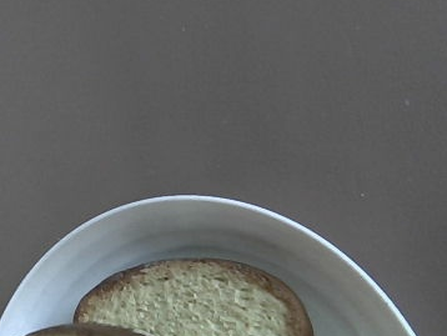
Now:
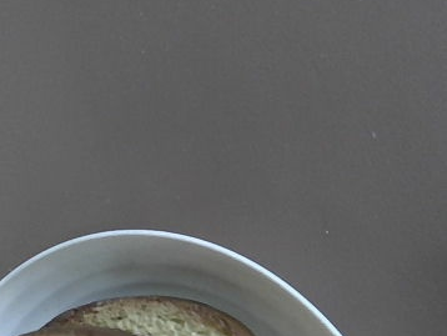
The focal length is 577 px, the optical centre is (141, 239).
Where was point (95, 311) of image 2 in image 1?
[143, 273]
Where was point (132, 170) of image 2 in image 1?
[175, 141]
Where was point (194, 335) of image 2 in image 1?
[237, 292]
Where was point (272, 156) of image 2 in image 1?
[310, 124]
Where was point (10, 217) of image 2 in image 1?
[58, 189]
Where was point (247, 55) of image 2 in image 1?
[286, 29]
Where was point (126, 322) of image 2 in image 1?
[173, 282]
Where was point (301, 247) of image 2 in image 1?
[338, 210]
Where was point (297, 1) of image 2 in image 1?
out of view
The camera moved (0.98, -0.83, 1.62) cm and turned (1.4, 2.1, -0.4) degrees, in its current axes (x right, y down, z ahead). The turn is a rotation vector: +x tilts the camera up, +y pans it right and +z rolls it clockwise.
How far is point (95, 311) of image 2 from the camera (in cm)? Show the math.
Same point in image 1: (143, 273)
Lens distortion: small
Corrected for the turn = (143, 273) rotated by (-1.4, -2.1, 0.4) degrees = (122, 287)
Disparity in x = 122 - 95 = 27 px
Pixels from centre = 122 - 141 = -19 px
Depth = (focal length · move right - pixels from centre · move ahead) / disparity = (577 · 0.98 - (-19) · 1.62) / 27 = (565.46 - (-30.78)) / 27 = 596.24 / 27 = 22.1 cm
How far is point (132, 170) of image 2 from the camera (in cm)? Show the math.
Same point in image 1: (175, 141)
Lens distortion: small
Corrected for the turn = (175, 141) rotated by (-1.4, -2.1, 0.4) degrees = (154, 156)
Disparity in x = 154 - 132 = 22 px
Pixels from centre = 154 - 141 = 13 px
Depth = (focal length · move right - pixels from centre · move ahead) / disparity = (577 · 0.98 - 13 · 1.62) / 22 = (565.46 - 21.06) / 22 = 544.4 / 22 = 24.7 cm
